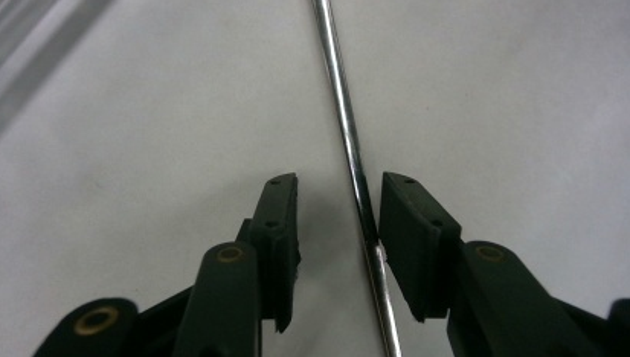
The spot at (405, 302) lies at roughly 115 millimeters from the camera.
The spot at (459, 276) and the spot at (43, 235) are 121 millimeters apart.
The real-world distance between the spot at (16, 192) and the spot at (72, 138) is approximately 24 millimeters.
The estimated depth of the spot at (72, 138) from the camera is 105 millimeters.
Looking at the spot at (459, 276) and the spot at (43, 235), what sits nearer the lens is the spot at (459, 276).
